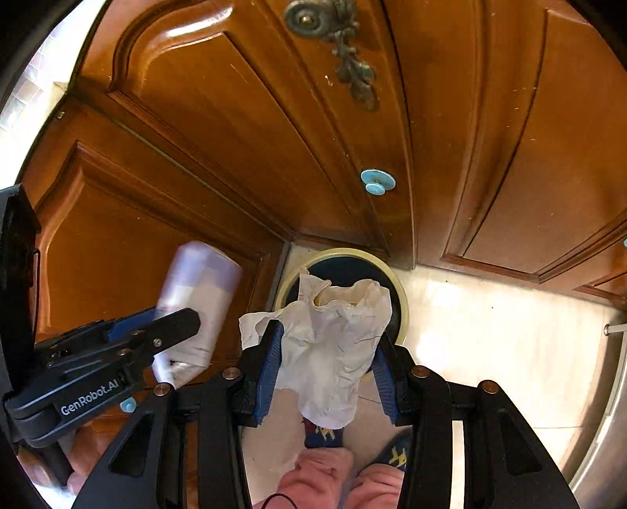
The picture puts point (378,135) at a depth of seventeen centimetres.
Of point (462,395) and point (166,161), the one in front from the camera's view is point (462,395).
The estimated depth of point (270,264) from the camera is sixty-four centimetres.
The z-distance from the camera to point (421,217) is thirty-two centimetres.
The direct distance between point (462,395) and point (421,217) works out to twenty-nine centimetres.
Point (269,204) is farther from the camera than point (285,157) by eighteen centimetres.
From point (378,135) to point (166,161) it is thirty-three centimetres.
